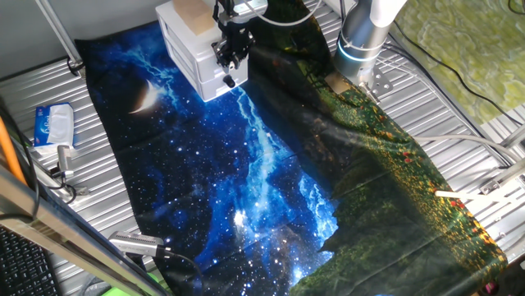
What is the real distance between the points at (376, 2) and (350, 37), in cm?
15.5
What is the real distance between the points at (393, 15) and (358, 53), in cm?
14.1
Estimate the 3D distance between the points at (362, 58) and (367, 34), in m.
0.094
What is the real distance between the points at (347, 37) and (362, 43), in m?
0.046
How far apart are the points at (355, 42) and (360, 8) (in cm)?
10.1
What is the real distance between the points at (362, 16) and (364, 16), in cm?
0.5
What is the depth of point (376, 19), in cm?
94.2
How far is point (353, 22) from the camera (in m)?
0.996
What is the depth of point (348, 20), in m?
1.020
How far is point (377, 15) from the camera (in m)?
0.925
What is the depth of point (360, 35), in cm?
100.7
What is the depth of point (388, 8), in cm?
91.1
